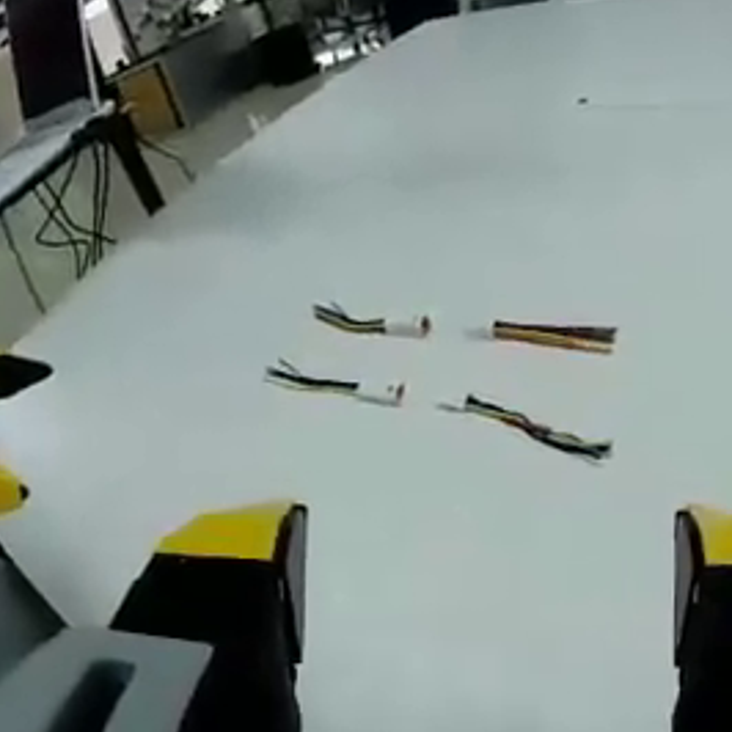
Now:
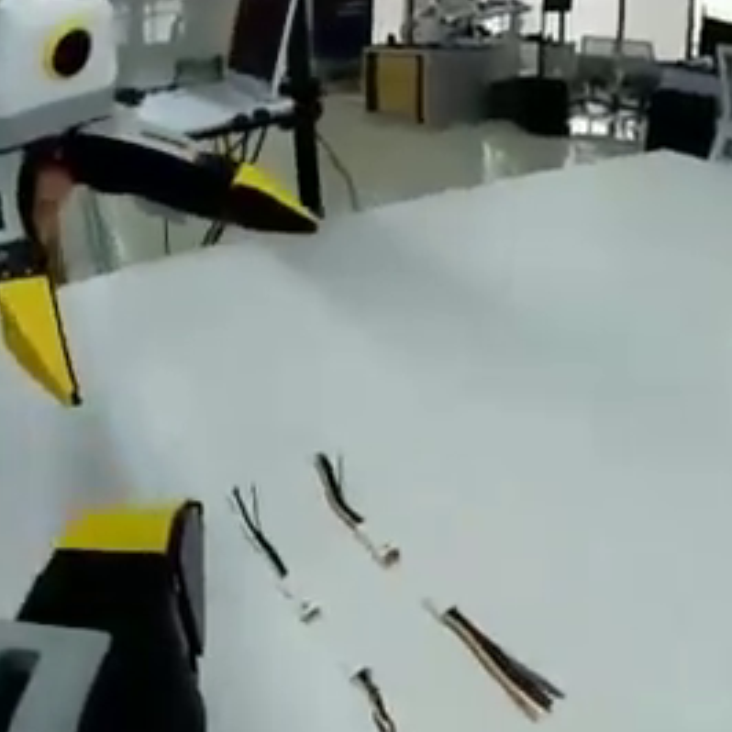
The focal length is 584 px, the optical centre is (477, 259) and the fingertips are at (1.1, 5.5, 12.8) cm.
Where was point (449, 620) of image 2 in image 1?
[497, 332]
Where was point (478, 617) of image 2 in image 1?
[513, 321]
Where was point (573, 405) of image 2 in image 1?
[477, 189]
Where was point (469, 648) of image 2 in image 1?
[521, 340]
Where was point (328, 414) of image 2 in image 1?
[298, 286]
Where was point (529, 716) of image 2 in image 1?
[600, 353]
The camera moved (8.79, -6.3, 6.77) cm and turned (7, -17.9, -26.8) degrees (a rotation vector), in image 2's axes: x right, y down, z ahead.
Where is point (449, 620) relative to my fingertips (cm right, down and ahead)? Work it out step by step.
Same point in image 1: (497, 332)
Lens distortion: large, but it mostly cancels out here
Corrected for the turn = (497, 332) rotated by (-7, 17.9, 26.8) degrees = (627, 455)
Parallax in x = 627 - 449 = 178 px
Pixels from centre = 627 - 477 = 150 px
Depth = (focal length × move right - pixels from centre × move ahead) / parallax = (584 × 8.79 - 150 × 6.77) / 178 = (5133.36 - 1015.5) / 178 = 4117.86 / 178 = 23.1 cm
Right of the camera ≈ -1.3 cm
Down from the camera ≈ 16.6 cm
From the fingertips = (right, down, depth) - fingertips = (-1.3, 16.6, 23.1) - (1.1, 5.5, 12.8) = (-2.4, 11.1, 10.3) cm
If I closed now, would that point be between the fingertips? no
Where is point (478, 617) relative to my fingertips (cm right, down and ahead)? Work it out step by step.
Same point in image 1: (513, 321)
Lens distortion: large, but it mostly cancels out here
Corrected for the turn = (513, 321) rotated by (-7, 17.9, 26.8) degrees = (649, 454)
Parallax in x = 649 - 478 = 171 px
Pixels from centre = 649 - 477 = 172 px
Depth = (focal length × move right - pixels from centre × move ahead) / parallax = (584 × 8.79 - 172 × 6.77) / 171 = (5133.36 - 1164.44) / 171 = 3968.92 / 171 = 23.2 cm
Right of the camera ≈ 0.0 cm
Down from the camera ≈ 16.5 cm
From the fingertips = (right, down, depth) - fingertips = (0.0, 16.5, 23.2) - (1.1, 5.5, 12.8) = (-1.1, 11.0, 10.4) cm
If I closed now, would that point be between the fingertips? no
